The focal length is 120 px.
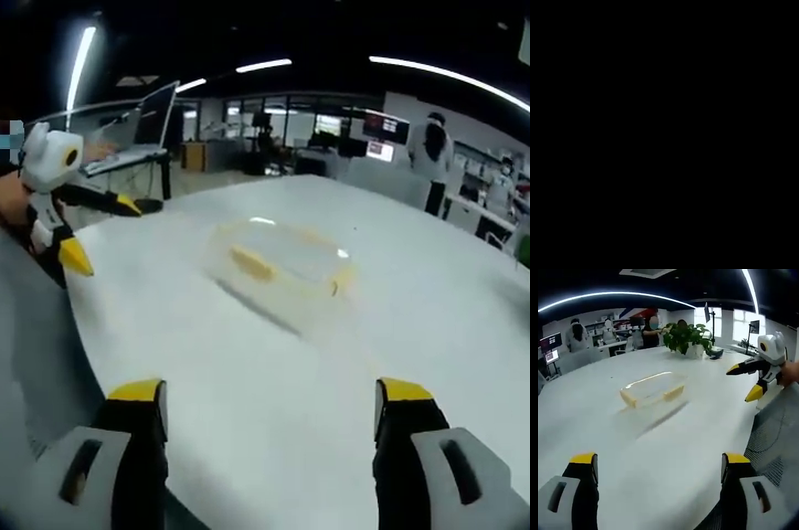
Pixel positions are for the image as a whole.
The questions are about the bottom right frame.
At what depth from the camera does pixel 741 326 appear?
3.450 meters

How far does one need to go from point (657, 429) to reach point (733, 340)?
17.678ft

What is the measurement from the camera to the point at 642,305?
3.967m

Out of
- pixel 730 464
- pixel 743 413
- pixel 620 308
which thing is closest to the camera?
pixel 730 464

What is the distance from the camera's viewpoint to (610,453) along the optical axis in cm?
19.5

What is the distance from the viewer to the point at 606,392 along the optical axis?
0.397 meters

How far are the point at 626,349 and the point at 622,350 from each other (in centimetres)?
26.7

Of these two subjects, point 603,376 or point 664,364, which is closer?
point 603,376

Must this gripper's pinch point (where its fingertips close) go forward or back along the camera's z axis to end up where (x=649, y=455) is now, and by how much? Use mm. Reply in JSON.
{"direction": "forward", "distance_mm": 75}

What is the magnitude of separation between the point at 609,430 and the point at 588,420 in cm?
8.7

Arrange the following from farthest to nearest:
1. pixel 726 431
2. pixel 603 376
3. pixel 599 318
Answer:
pixel 599 318 → pixel 603 376 → pixel 726 431

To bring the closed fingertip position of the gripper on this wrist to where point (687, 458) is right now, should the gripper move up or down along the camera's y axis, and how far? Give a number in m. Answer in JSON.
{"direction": "down", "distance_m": 0.058}

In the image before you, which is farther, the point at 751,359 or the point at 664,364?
the point at 664,364

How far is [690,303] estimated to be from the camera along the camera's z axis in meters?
4.049

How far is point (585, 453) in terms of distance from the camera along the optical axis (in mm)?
182

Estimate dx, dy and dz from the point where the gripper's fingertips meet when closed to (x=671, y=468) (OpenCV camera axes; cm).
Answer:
(1.2, 6.9, 5.4)

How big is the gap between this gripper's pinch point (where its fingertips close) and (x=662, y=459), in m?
0.091

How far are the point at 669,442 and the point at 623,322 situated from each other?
5.205 meters

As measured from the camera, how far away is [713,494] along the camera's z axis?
0.423 feet

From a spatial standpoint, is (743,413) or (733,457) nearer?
(733,457)

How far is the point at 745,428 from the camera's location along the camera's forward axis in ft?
0.815

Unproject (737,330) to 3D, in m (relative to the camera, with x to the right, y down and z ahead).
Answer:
(3.010, -2.983, 3.676)

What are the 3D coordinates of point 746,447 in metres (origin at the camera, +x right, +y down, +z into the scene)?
(0.180, 0.107, 0.202)

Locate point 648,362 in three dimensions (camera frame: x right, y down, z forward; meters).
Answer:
(-0.130, -0.247, 0.729)

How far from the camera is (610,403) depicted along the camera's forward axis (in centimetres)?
33.9

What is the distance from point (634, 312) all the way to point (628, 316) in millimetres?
365

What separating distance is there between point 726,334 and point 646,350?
4.645m
